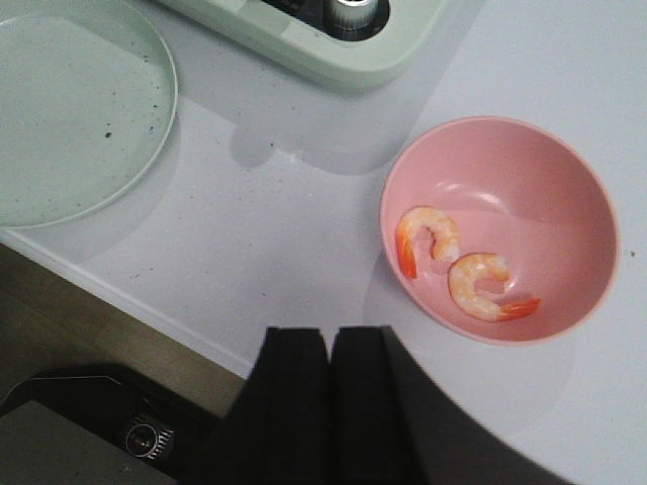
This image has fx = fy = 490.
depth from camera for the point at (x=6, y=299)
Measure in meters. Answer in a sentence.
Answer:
Along the camera's viewing axis, the point at (x=6, y=299) is 1.029 meters out.
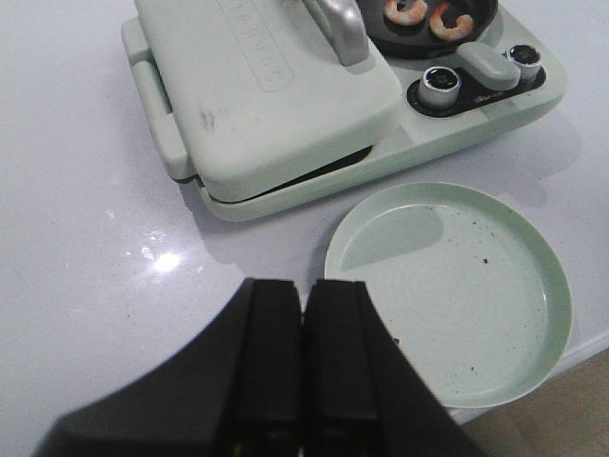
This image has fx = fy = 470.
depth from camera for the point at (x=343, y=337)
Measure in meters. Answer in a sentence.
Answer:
Along the camera's viewing axis, the point at (x=343, y=337) is 0.089 meters out.
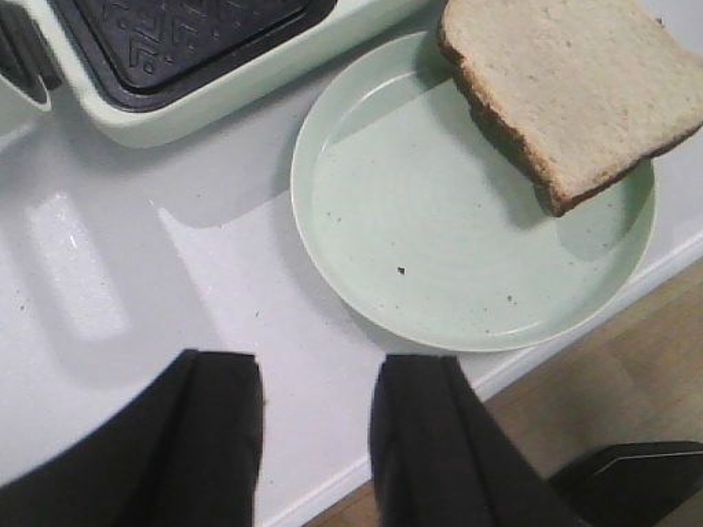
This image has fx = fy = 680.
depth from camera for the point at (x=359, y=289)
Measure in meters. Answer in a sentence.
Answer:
Along the camera's viewing axis, the point at (x=359, y=289) is 0.351 meters out.
